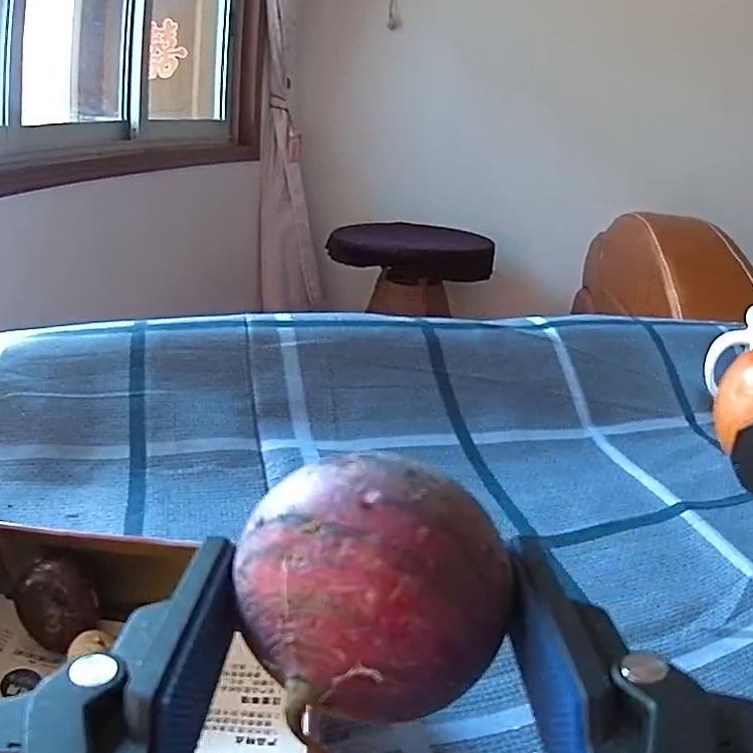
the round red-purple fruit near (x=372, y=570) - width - 47 mm
